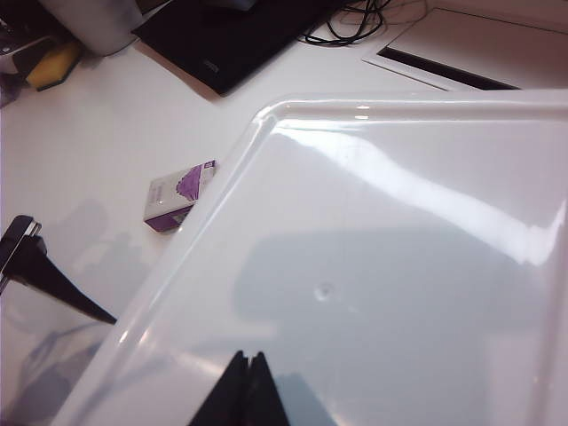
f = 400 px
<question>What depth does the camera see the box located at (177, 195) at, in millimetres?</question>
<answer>About 386 millimetres.</answer>
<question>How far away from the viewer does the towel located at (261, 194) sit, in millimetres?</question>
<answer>No towel in view.</answer>
